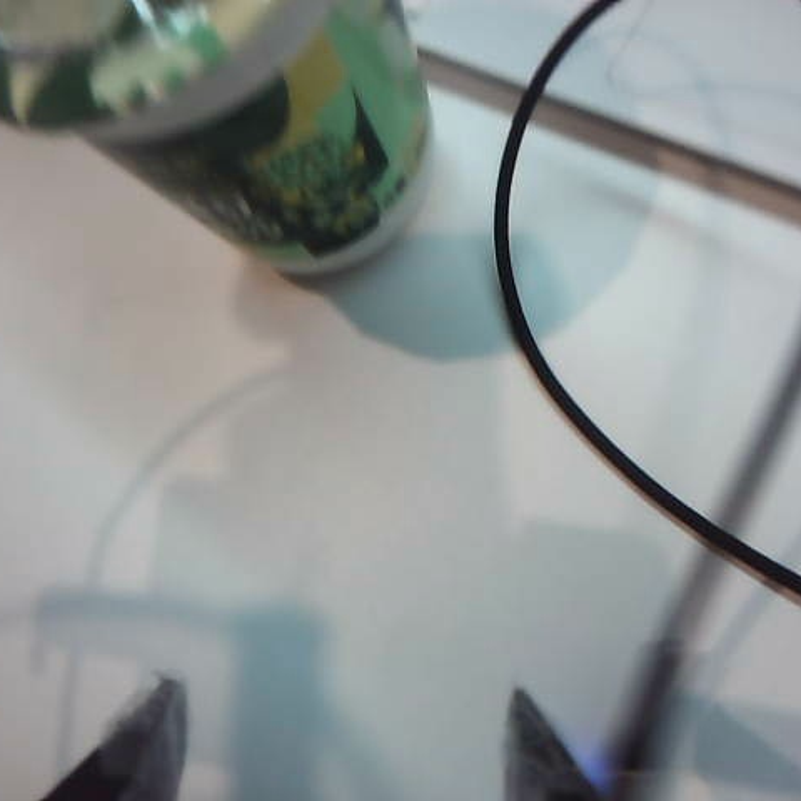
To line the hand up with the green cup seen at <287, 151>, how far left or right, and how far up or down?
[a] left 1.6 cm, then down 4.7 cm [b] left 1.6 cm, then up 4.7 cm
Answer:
[b]
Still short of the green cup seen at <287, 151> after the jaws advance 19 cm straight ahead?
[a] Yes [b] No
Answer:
[b]
